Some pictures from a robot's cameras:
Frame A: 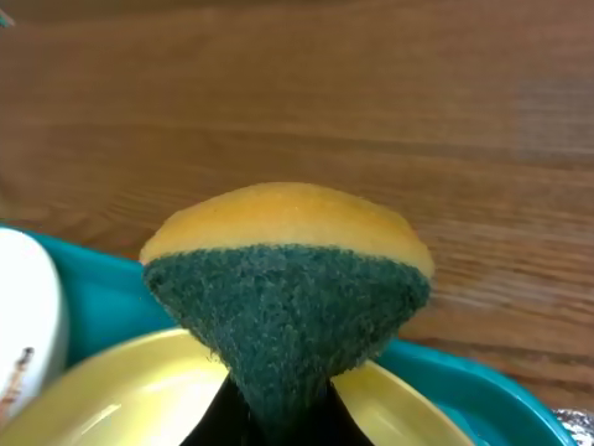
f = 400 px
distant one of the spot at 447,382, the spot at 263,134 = The spot at 263,134.
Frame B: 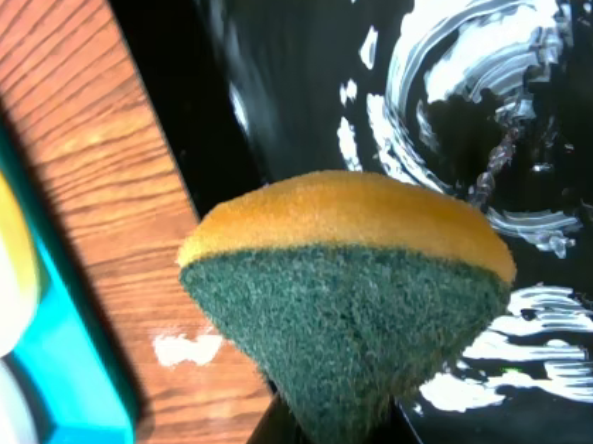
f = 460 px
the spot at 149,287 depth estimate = 268 mm.
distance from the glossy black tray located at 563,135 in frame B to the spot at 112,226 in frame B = 228 mm.
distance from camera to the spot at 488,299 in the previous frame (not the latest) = 178 mm.
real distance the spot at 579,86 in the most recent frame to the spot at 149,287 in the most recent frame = 231 mm.
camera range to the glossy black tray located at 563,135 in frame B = 136 mm.
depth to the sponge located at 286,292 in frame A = 63 mm.
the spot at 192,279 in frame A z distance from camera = 66 mm.
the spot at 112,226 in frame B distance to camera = 265 mm.
